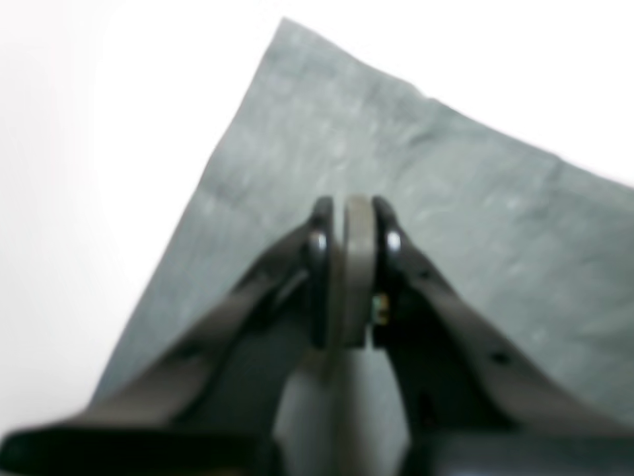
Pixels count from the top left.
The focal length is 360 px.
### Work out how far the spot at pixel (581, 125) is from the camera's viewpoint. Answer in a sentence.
It's about 18.0 cm away.

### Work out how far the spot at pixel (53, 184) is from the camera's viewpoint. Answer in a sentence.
It's about 13.9 cm away.

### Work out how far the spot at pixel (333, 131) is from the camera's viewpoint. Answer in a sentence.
It's about 16.3 cm away.

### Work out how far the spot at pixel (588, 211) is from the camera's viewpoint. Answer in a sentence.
It's about 16.8 cm away.

